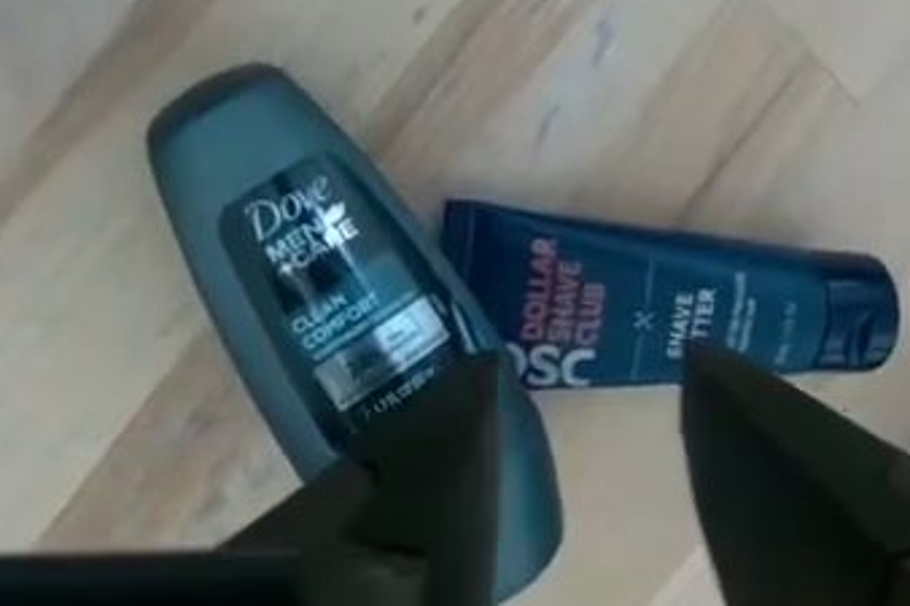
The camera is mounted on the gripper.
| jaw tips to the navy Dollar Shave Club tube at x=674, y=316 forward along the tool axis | 3 in |
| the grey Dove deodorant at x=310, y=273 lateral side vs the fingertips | left |
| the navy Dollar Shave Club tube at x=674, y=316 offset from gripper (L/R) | right 1 in |
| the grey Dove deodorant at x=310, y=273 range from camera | 6 in |
